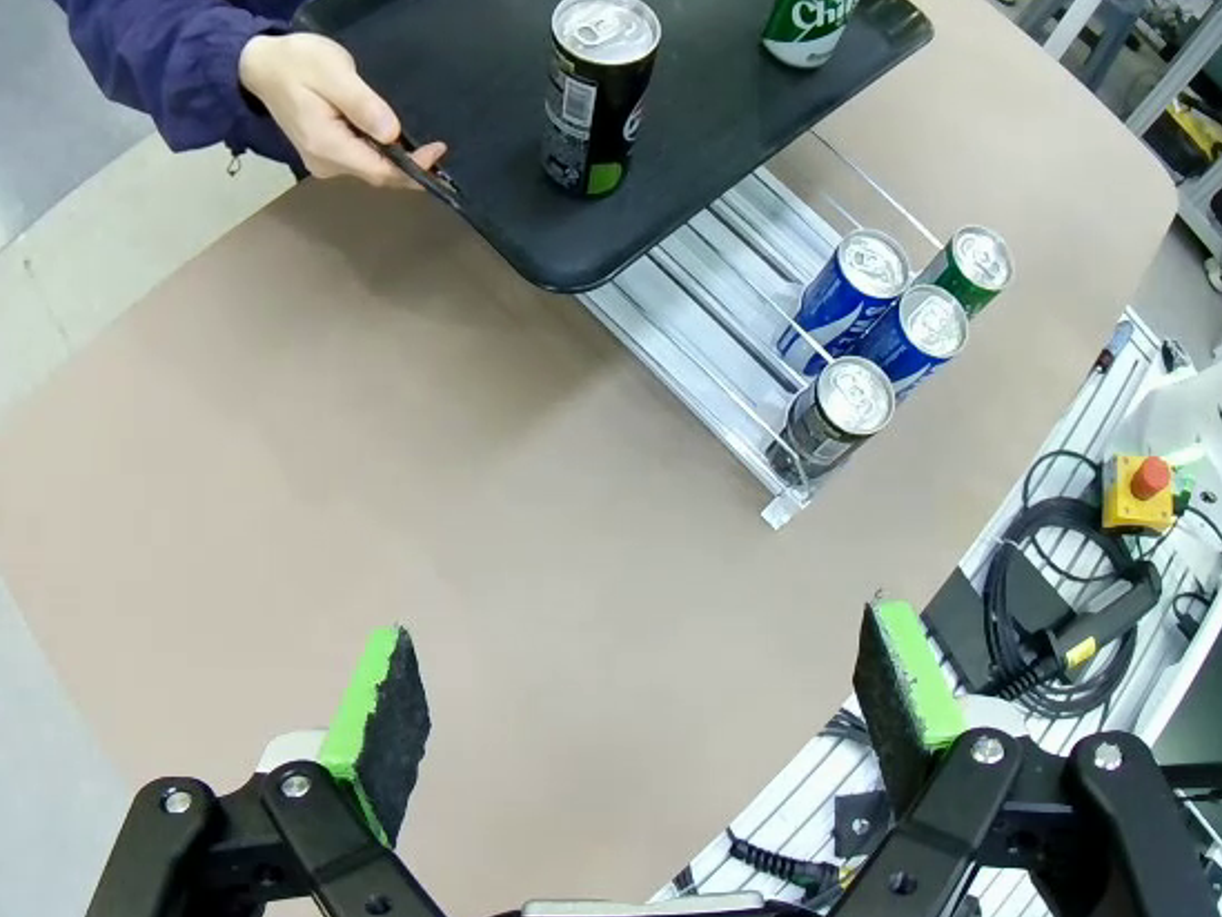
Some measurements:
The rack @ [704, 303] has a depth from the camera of 0.628 m.
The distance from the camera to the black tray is 0.513 m.
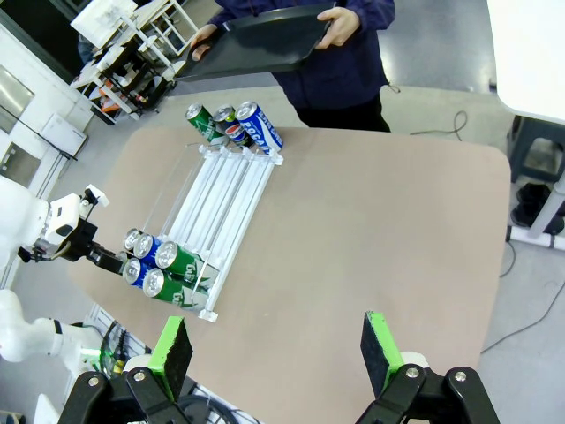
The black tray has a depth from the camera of 0.575 m.
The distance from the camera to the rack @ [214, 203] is 0.727 m.
